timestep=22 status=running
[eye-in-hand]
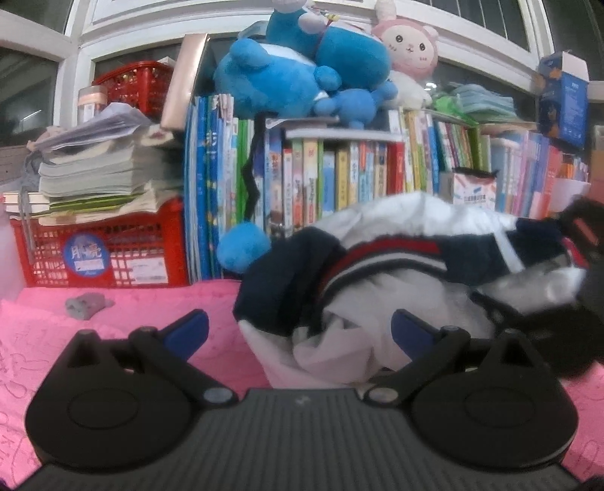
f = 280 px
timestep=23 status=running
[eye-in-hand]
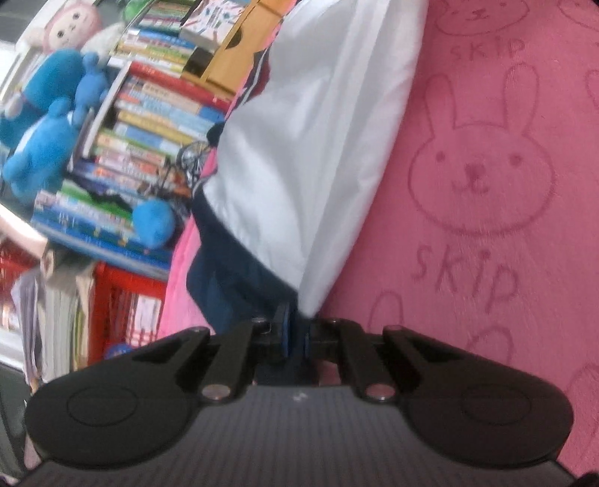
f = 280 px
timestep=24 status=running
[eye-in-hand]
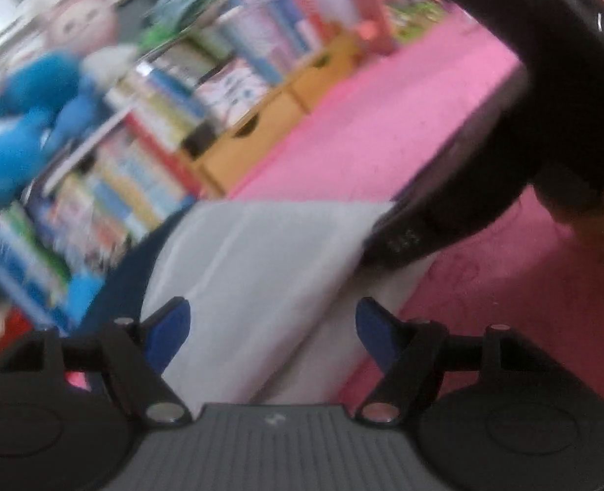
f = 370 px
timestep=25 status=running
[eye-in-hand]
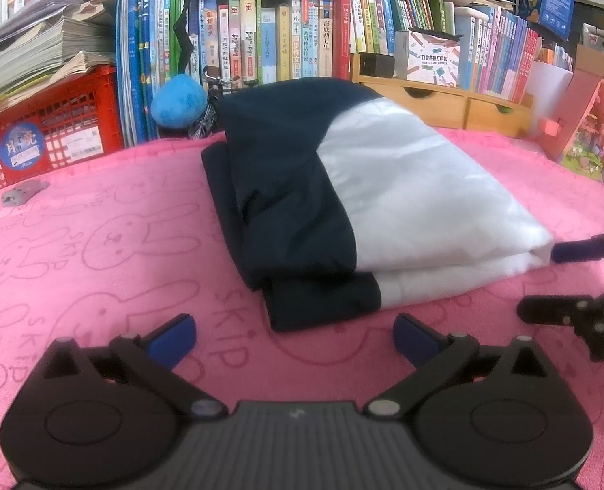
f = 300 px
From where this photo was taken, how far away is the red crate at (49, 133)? The red crate at (49, 133) sits about 30.5 cm away.
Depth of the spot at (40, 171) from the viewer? I'd say 32.7 cm.
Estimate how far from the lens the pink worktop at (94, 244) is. Around 20.3 cm.
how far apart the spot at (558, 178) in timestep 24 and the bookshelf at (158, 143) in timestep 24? Just about 56.3 cm.
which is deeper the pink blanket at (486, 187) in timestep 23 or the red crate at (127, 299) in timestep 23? I think the red crate.
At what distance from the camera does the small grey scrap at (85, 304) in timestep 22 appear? 30.8 cm.
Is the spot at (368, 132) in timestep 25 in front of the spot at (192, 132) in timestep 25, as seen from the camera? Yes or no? Yes.
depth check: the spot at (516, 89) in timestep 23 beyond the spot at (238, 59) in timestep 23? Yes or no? No.
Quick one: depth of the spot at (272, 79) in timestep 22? It's roughly 36.8 cm from the lens.
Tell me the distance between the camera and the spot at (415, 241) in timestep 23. The spot at (415, 241) in timestep 23 sits about 12.6 cm away.
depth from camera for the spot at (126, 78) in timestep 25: The spot at (126, 78) in timestep 25 sits about 32.1 cm away.
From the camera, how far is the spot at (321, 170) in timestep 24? It's about 43.5 cm away.
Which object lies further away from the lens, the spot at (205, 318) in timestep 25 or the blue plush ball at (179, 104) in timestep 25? The blue plush ball at (179, 104) in timestep 25 is deeper.
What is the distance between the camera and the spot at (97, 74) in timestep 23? Estimated at 34.9 cm.
